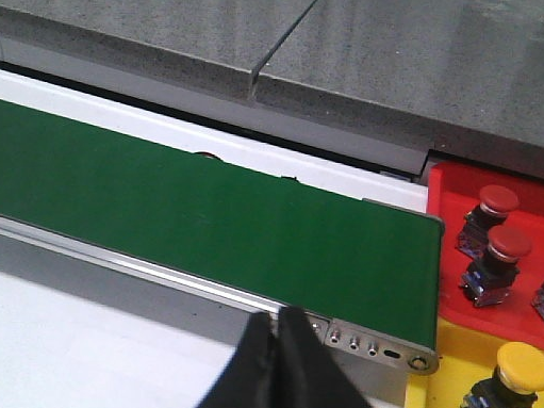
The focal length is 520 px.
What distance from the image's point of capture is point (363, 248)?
0.444 metres

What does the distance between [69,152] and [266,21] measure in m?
0.377

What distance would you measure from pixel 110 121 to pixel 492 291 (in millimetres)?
489

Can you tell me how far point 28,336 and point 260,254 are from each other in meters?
0.197

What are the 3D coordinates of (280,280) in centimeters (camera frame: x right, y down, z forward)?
(0.7, 5.9, 40.6)

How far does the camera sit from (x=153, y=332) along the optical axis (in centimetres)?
43.9

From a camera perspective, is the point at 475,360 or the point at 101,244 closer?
the point at 101,244

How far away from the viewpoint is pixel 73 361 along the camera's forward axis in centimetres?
41.0

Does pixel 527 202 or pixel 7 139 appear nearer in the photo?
pixel 7 139

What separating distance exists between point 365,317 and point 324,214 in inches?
4.51

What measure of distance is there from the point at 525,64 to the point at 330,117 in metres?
0.330

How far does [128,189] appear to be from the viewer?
1.532 ft

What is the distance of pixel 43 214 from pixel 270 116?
0.322 metres

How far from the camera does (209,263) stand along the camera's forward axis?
410 mm

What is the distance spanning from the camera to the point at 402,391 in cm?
42.3

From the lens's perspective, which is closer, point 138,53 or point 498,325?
point 498,325

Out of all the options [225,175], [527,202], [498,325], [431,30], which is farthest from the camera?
[431,30]

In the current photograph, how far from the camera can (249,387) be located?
81 mm

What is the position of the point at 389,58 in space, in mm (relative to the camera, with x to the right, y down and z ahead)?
(158, -196, 710)

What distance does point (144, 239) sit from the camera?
421mm

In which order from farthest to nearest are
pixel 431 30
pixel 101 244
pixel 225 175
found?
pixel 431 30 > pixel 225 175 > pixel 101 244

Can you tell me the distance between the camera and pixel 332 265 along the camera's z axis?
1.393ft

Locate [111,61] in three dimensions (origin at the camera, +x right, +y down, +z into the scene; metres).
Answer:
(-0.205, -0.182, 0.675)
